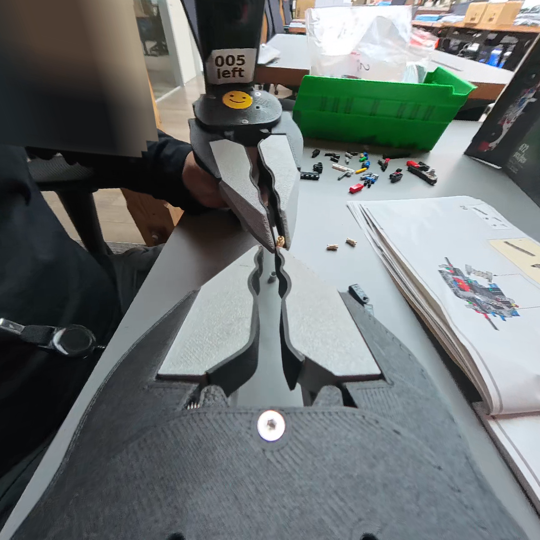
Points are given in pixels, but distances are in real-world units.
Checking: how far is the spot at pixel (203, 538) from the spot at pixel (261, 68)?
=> 74.7 cm
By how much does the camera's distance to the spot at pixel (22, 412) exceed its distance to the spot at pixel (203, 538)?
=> 16.0 cm
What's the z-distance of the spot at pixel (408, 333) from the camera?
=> 19.7 cm
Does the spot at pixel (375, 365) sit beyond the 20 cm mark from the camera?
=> no
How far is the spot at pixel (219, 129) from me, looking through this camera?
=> 18.4 cm
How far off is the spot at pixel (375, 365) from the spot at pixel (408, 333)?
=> 16.0 cm
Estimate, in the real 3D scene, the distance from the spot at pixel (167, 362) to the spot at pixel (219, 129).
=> 18.3 cm
